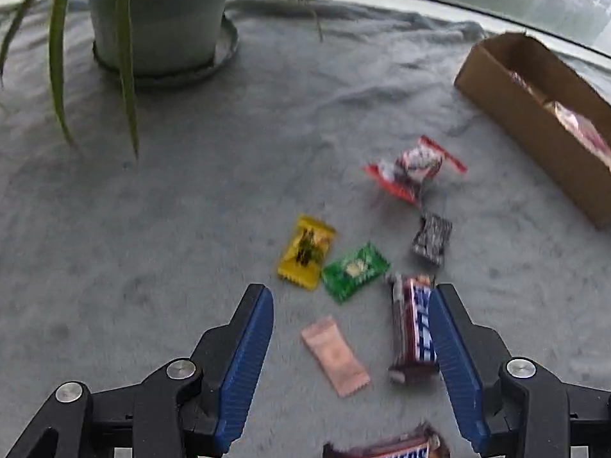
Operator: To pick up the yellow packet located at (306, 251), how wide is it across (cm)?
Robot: roughly 2.7 cm
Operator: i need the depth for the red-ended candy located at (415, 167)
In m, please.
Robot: It's 0.303 m away.
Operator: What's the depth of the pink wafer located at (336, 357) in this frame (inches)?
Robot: The camera is 8.7 in from the pink wafer located at (336, 357).
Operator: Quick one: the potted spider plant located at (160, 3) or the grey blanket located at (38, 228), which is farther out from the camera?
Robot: That's the potted spider plant.
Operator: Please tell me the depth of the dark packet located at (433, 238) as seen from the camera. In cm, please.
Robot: It's roughly 29.1 cm from the lens.
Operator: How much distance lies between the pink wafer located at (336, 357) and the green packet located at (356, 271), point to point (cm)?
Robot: Around 6.1 cm.
